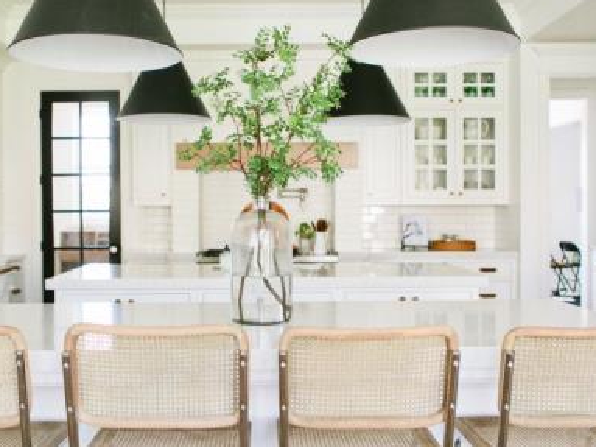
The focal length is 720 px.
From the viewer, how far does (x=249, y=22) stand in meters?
5.83

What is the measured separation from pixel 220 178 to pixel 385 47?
4074 mm

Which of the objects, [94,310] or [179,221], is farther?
[179,221]

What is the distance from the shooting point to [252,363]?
200cm

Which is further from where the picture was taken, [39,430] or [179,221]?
[179,221]

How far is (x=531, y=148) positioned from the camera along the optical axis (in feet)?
19.4

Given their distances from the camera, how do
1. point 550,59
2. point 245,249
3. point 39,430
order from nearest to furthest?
point 39,430, point 245,249, point 550,59

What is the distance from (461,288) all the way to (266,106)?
2.14m

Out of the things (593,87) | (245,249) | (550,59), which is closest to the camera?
(245,249)

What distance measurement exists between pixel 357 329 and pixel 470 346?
0.51 m

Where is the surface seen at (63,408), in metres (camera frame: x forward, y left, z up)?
(2.18, 0.72, -0.56)

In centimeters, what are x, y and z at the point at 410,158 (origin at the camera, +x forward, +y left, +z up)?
(616, -95, 56)

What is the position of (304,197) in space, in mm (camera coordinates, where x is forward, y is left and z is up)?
(6339, -52, 233)

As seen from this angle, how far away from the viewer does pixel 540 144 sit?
5.92 metres

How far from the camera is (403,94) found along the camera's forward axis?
6.14 metres

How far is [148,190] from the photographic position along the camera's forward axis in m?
6.02

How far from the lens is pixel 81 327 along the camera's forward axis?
1.68 metres

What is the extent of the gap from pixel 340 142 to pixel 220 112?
367 cm

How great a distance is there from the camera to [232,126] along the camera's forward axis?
6.14 metres

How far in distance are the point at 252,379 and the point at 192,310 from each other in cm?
68

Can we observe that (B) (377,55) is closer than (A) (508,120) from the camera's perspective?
Yes

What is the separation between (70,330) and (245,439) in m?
0.49

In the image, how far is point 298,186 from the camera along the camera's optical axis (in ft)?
20.9
